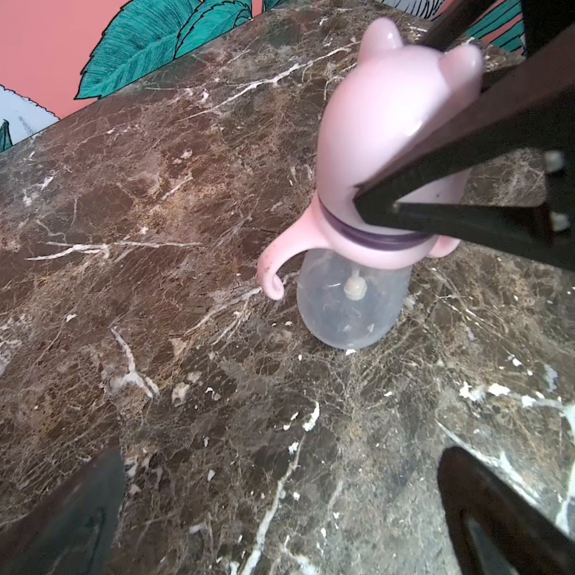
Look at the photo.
**Question:** In the gripper's frame of reference, is the purple collar at (367, 241) up or down from the jaws' axis, and how much (millimeters)? Digits only. Count up as positive.
**Answer:** +38

**Question:** Aligning with the pink eared dome cap at (381, 134). Lateral correction? Vertical correction (millimeters)? Digits only. Positive means left and up.
**Answer:** [-37, +79]

**Question:** If I wanted my jaws lined up with the purple collar at (367, 241), how far would I slide sideways (millimeters)? Digits only. Use signs: + is left.
**Answer:** -40

**Question:** In the direction the gripper is pointing, how far off is the purple collar at (367, 241) (millimeters)? Digits only.
**Answer:** 71

